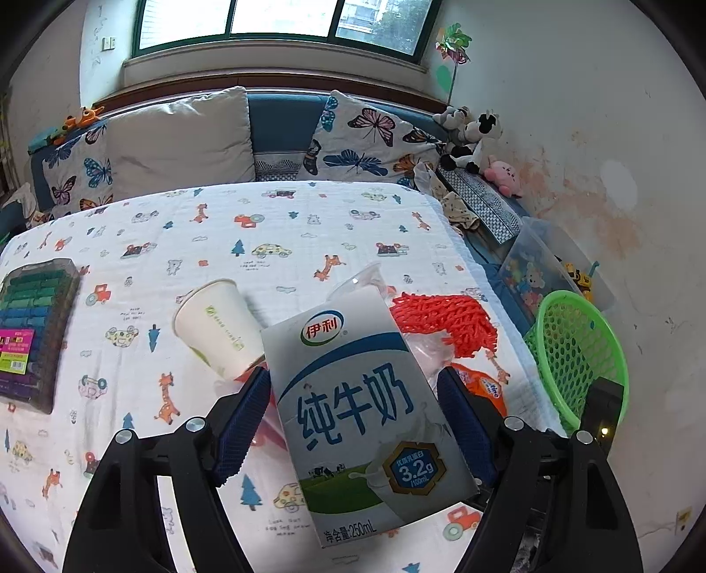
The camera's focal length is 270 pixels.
does the white paper cup at (x=216, y=326) sit further than 160 millimeters away from the lens
Return a boolean.
Answer: True
Which one is deeper in the image, the surface at (x=223, y=164) or the surface at (x=500, y=370)?
Answer: surface at (x=223, y=164)
what depth is the surface at (x=517, y=166) at
I need it in mm.
Answer: 1008
